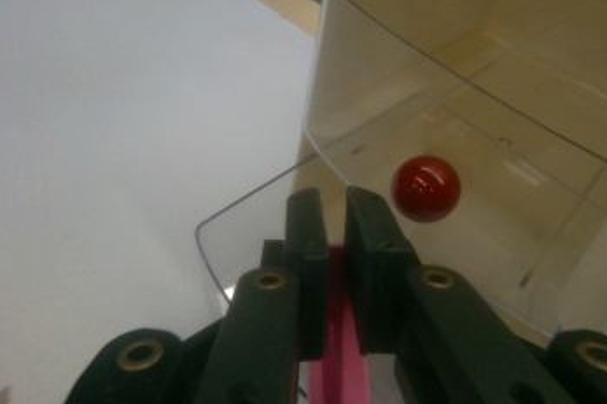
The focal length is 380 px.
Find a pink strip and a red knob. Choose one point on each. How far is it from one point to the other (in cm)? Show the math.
Pink strip: pixel (331, 371), depth: about 8.4 cm
Red knob: pixel (425, 189), depth: about 9.6 cm
Difference across the image: about 4.8 cm
Depth difference = 9.6 - 8.4 = 1.2 cm
Distance = sqrt(difference across the image^2 + depth difference^2) = sqrt(4.8^2 + 1.2^2) = 4.9 cm
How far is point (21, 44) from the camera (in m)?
0.338
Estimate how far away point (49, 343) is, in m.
0.195
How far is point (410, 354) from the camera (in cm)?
6.9
